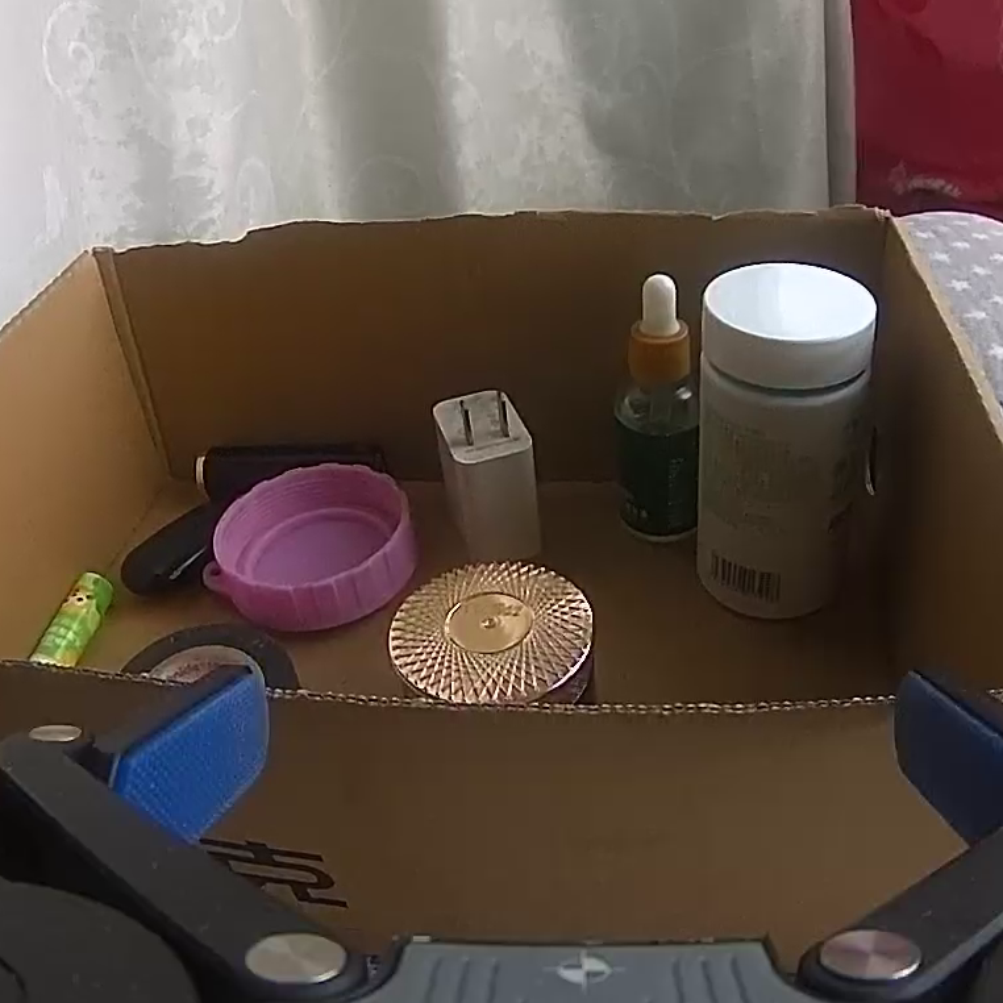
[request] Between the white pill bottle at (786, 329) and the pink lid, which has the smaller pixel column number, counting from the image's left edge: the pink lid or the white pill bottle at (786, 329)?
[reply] the pink lid
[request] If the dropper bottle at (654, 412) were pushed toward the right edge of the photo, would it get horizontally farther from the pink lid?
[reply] yes
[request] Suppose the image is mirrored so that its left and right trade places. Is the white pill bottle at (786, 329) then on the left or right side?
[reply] left
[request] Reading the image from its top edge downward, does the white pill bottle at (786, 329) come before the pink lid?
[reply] yes
